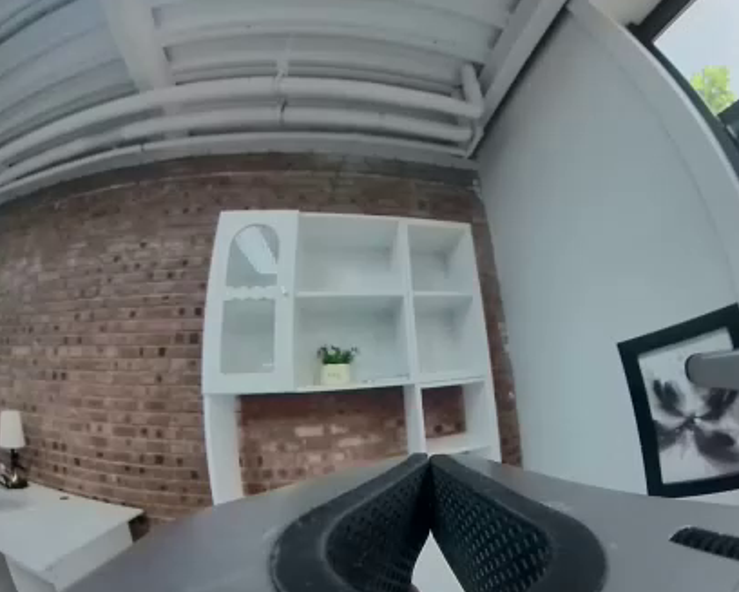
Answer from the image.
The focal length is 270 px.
[request] Not the pixel distance, the real one: how far is the small plant at (335, 361) from the spot at (328, 172)?
[reply] 1046 millimeters
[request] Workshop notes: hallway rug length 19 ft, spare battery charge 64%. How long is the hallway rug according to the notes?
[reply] 19 ft
[request] If I'm looking through this camera, how far away is the small plant at (335, 361)?
[reply] 1042 millimeters
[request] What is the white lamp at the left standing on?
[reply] A white desk or table
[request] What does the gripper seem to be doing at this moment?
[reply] Nothing clear; its fingers look empty
[request] Can you measure the spot at (377, 111) to the spot at (276, 449)?
[reply] 1671 millimeters
[request] What's the camera depth reading for the spot at (404, 109)?
[reply] 1355 millimeters
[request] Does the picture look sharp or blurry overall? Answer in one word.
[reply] Blurry
